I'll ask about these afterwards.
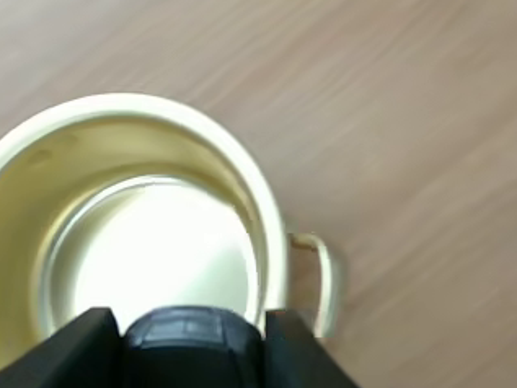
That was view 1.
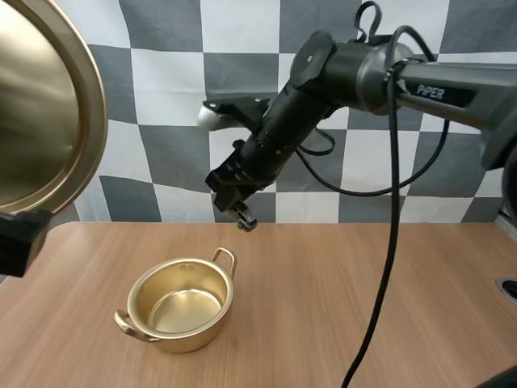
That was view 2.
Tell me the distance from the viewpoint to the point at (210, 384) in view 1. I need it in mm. approx. 103 mm
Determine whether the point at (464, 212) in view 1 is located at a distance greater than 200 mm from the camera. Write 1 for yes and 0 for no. 1
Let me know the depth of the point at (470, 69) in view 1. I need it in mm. approx. 347 mm
